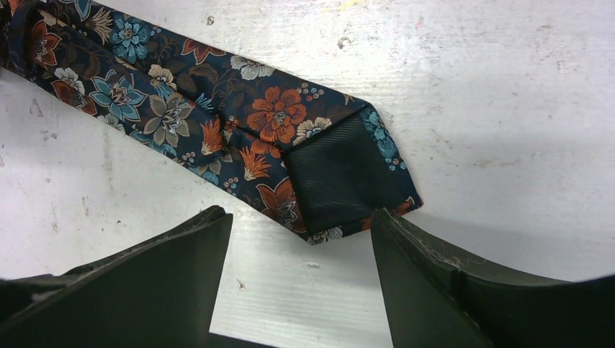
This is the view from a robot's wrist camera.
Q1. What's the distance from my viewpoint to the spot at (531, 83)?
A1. 136 millimeters

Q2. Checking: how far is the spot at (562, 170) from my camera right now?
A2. 137 millimeters

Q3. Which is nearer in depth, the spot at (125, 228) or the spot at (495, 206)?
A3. the spot at (495, 206)

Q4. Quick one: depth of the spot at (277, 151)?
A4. 167 millimeters

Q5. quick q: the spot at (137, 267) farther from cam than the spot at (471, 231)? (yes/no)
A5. no

